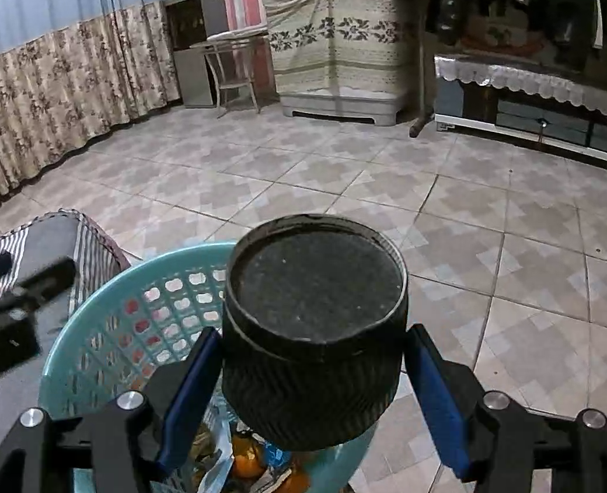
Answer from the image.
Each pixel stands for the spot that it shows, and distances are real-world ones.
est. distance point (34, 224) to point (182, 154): 60.3 in
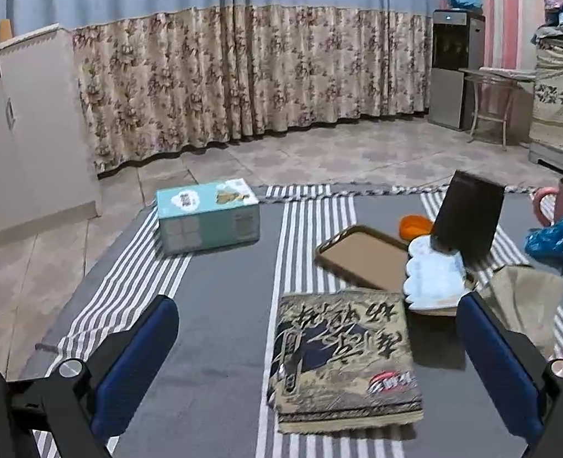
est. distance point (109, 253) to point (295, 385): 10.6 in
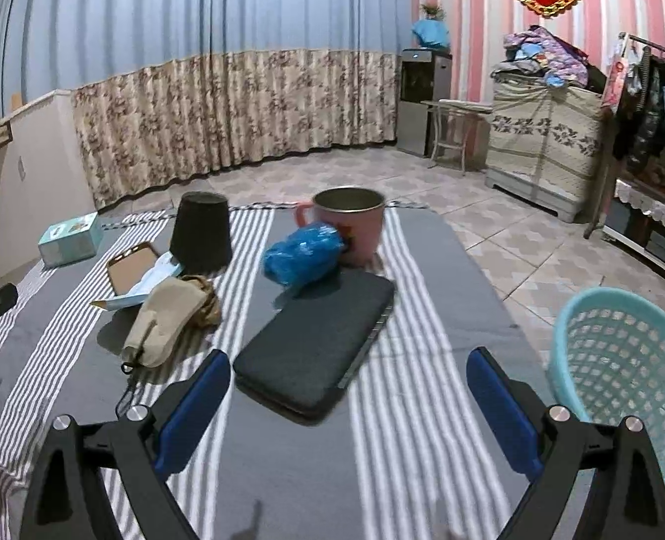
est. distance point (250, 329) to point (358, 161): 92.4 in
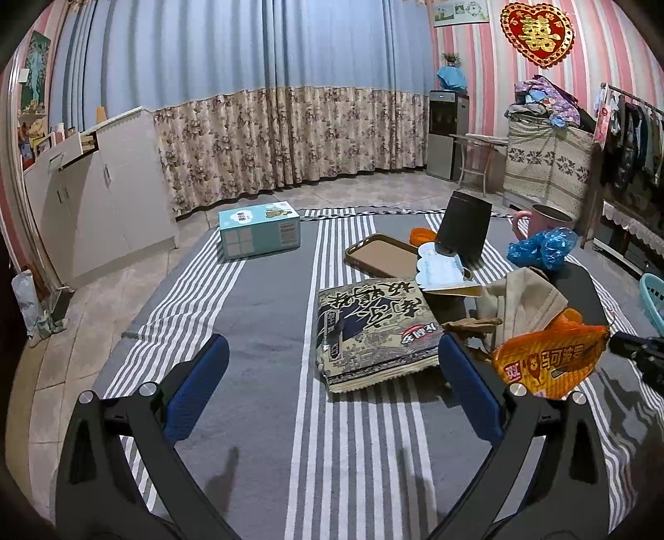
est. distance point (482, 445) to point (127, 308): 53.4 in
